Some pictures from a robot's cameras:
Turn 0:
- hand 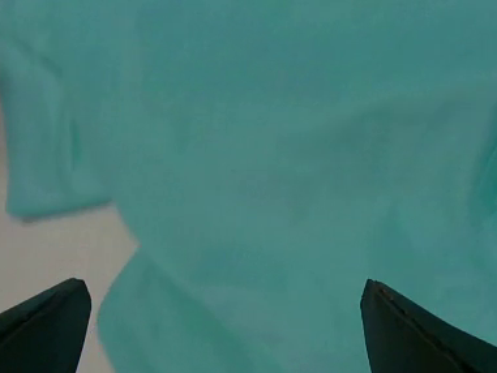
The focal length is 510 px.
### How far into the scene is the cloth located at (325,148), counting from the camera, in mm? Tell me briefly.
The depth of the cloth located at (325,148) is 306 millimeters.

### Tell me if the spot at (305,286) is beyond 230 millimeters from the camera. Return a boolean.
true

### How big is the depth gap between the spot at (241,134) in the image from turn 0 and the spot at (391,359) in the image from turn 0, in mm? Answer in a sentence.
From the viewpoint, the spot at (241,134) in the image from turn 0 is farther than the spot at (391,359) in the image from turn 0 by approximately 214 millimeters.

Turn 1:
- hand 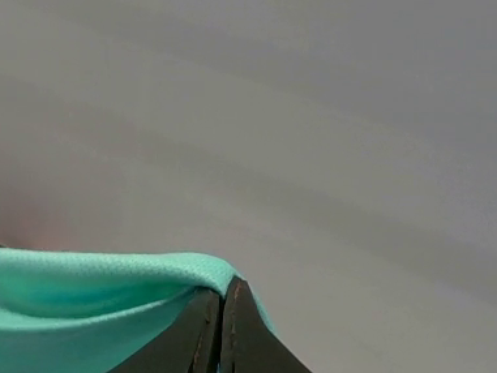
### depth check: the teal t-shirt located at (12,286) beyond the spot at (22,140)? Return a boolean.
false

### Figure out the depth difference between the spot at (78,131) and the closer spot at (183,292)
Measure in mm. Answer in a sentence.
The camera's distance to the spot at (78,131) is greater than its distance to the spot at (183,292) by 798 millimeters.

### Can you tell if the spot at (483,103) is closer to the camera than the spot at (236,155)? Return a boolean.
true

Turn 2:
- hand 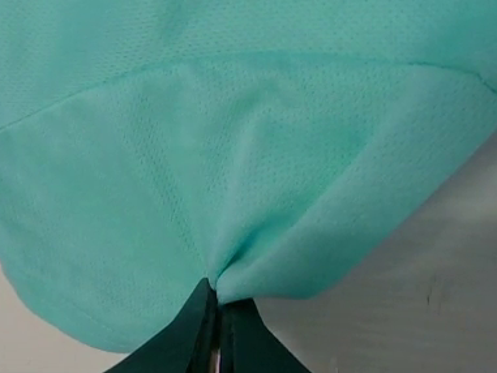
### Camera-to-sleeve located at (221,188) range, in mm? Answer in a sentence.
The camera's distance to the sleeve located at (221,188) comes out to 146 millimeters.

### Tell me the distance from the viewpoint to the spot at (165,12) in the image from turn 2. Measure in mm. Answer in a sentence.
The spot at (165,12) in the image from turn 2 is at a depth of 140 millimeters.

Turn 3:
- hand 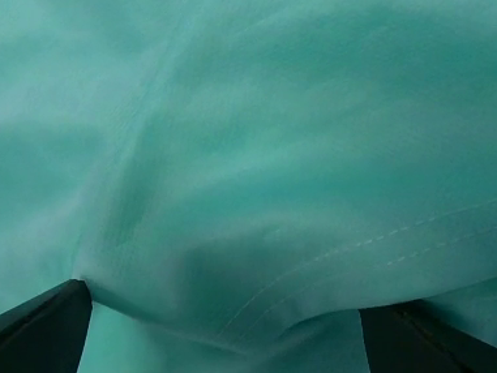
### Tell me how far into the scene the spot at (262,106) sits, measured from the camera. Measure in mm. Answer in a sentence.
The spot at (262,106) has a depth from the camera of 136 millimeters.

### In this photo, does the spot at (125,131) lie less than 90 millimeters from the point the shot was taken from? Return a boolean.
false

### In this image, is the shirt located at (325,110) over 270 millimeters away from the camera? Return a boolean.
false

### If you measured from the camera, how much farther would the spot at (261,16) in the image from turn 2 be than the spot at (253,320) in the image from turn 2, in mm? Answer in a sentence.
The difference in camera distance, the spot at (261,16) in the image from turn 2 minus the spot at (253,320) in the image from turn 2, is 24 millimeters.

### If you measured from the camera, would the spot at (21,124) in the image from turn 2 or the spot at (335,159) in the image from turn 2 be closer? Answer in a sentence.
In the depth comparison of the spot at (21,124) in the image from turn 2 and the spot at (335,159) in the image from turn 2, the closer one is the spot at (335,159) in the image from turn 2.

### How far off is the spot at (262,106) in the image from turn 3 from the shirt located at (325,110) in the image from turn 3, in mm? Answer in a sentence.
The spot at (262,106) in the image from turn 3 lies at a distance from the shirt located at (325,110) in the image from turn 3 of about 17 millimeters.

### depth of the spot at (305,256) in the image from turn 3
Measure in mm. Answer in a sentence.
Along the camera's viewing axis, the spot at (305,256) in the image from turn 3 is 125 millimeters out.

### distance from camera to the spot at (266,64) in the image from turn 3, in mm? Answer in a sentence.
The camera's distance to the spot at (266,64) in the image from turn 3 comes out to 137 millimeters.

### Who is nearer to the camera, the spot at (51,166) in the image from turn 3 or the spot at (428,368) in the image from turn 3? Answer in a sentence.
Of the spot at (51,166) in the image from turn 3 and the spot at (428,368) in the image from turn 3, the shallower in depth is the spot at (428,368) in the image from turn 3.

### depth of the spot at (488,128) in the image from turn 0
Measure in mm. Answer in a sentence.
The distance from the camera to the spot at (488,128) in the image from turn 0 is 268 millimeters.

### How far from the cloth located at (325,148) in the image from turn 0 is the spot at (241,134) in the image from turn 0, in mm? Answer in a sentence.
The distance from the spot at (241,134) in the image from turn 0 to the cloth located at (325,148) in the image from turn 0 is 58 millimeters.

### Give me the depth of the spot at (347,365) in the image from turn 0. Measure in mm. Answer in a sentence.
The estimated depth of the spot at (347,365) in the image from turn 0 from the camera is 270 millimeters.

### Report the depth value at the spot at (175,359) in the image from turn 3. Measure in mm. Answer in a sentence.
From where the picture was taken, the spot at (175,359) in the image from turn 3 is about 162 millimeters away.

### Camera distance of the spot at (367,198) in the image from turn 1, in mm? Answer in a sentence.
The spot at (367,198) in the image from turn 1 sits 756 millimeters from the camera.

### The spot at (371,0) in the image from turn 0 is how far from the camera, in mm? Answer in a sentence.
Seen from the camera, the spot at (371,0) in the image from turn 0 lies at a depth of 315 millimeters.

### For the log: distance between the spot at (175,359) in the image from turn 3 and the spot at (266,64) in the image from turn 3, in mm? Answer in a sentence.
In the real scene, the spot at (175,359) in the image from turn 3 and the spot at (266,64) in the image from turn 3 are separated by 95 millimeters, point to point.

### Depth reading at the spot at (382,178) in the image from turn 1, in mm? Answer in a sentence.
The camera sees the spot at (382,178) in the image from turn 1 at a depth of 737 millimeters.

